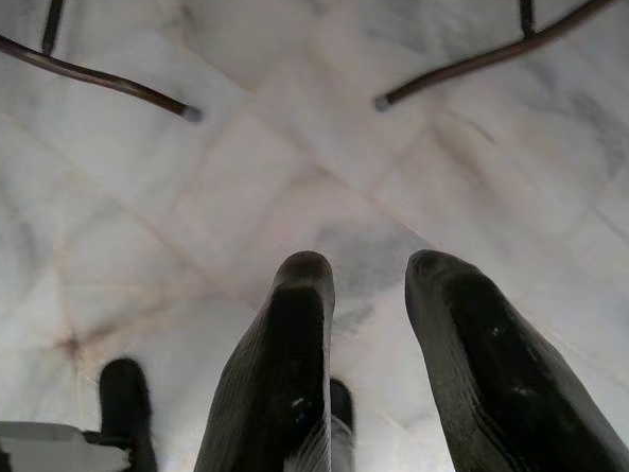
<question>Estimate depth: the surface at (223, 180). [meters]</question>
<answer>~0.724 m</answer>
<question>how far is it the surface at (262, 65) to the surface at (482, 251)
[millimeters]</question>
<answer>~526 mm</answer>
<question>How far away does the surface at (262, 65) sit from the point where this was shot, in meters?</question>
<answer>~0.814 m</answer>
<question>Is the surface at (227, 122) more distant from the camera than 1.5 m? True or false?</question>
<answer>False</answer>
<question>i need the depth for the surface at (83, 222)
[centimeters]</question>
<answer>~73.1 cm</answer>
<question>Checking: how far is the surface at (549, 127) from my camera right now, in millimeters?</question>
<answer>~726 mm</answer>
